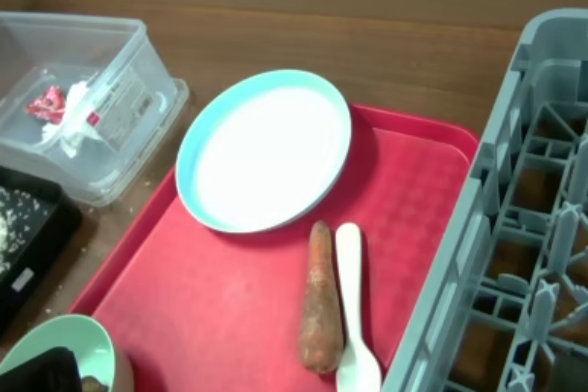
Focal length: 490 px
The gap between the jaw tips and the sausage stick at (319, 320) is about eleven inches.
